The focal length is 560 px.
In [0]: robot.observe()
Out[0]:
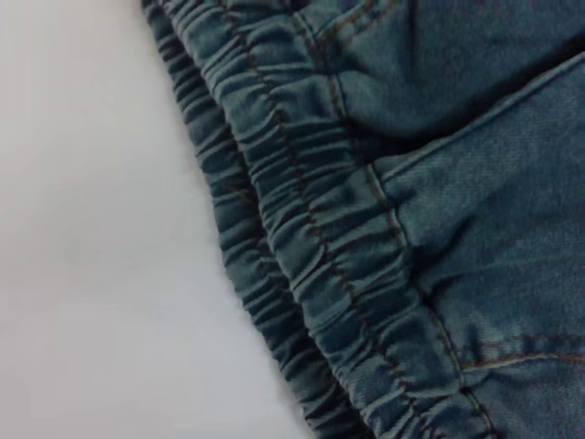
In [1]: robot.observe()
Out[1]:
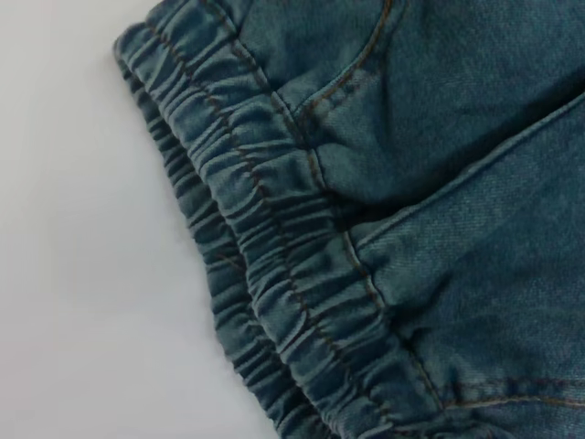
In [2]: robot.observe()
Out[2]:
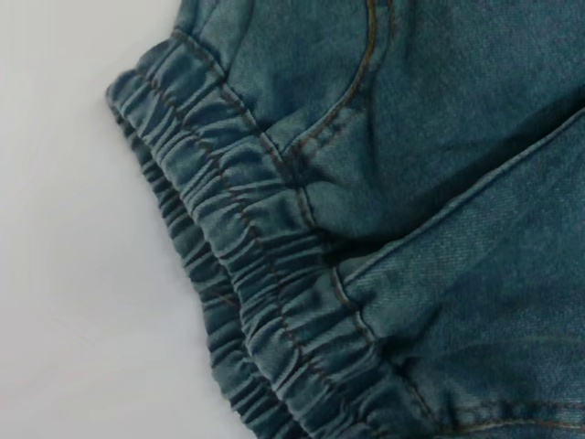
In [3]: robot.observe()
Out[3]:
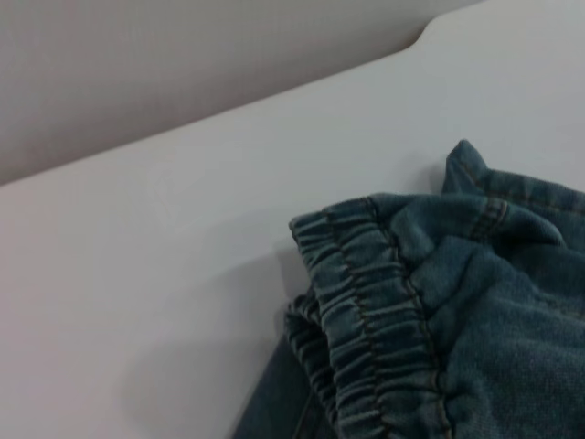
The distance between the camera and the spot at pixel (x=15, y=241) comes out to 31cm.
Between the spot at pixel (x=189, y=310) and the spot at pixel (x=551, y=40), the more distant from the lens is the spot at pixel (x=551, y=40).
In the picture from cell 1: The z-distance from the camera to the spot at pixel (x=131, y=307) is 24cm.
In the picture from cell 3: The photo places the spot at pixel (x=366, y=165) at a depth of 36cm.
